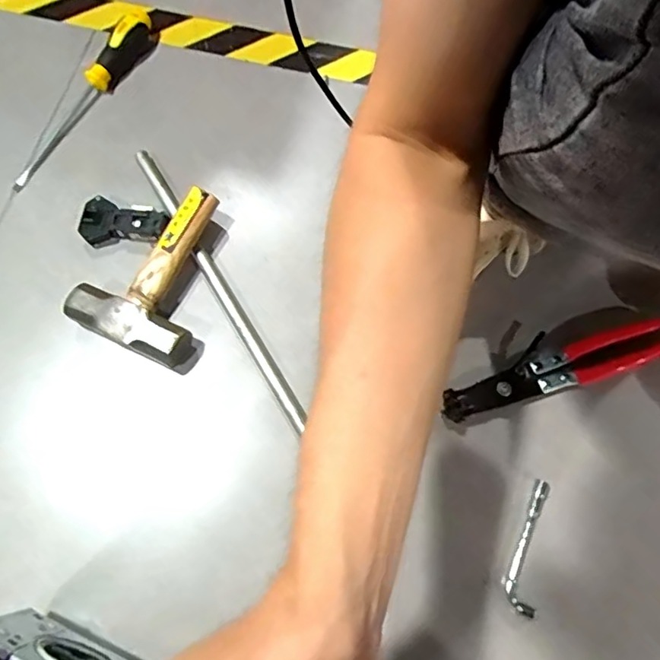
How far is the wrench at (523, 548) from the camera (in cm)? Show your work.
Edge pixels: (537, 479), (521, 615)
Real size parallel to the image plane ≈ 11.7 cm
Size in the image = √((537 - 521)² + (615 - 479)²) = 137 px
Focal length ≈ 550 px
Distance from the camera = focal length · real size / size in the image = 550 · 11.7 / 137 = 47.0 cm
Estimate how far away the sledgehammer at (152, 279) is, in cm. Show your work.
Edge pixels: (196, 186), (119, 346)
Real size parallel to the image plane ≈ 17.1 cm
Size in the image = √((196 - 119)² + (346 - 186)²) = 178 px
Distance from the camera = focal length · real size / size in the image = 550 · 17.1 / 178 = 52.8 cm
